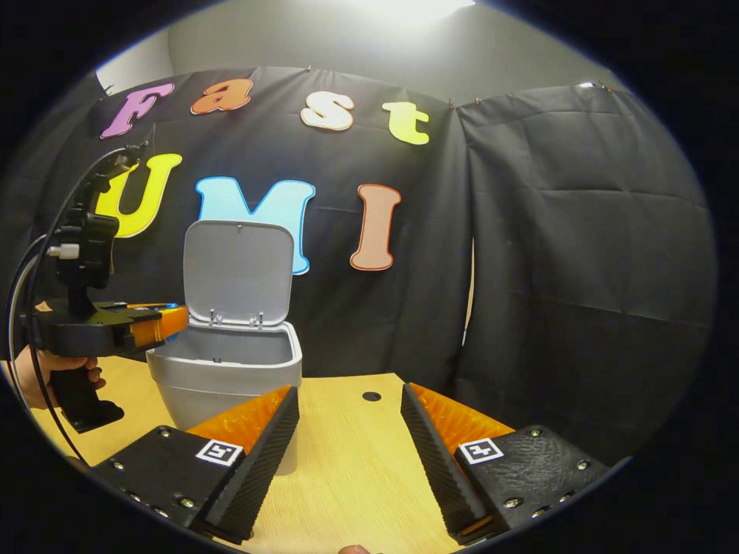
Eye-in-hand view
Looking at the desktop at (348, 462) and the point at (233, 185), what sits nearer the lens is the desktop at (348, 462).
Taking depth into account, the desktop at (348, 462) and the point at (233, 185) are 78 cm apart.
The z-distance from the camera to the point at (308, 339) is 70 cm.
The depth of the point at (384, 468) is 31 cm.
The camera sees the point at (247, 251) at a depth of 37 cm.
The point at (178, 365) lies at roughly 20 cm from the camera.
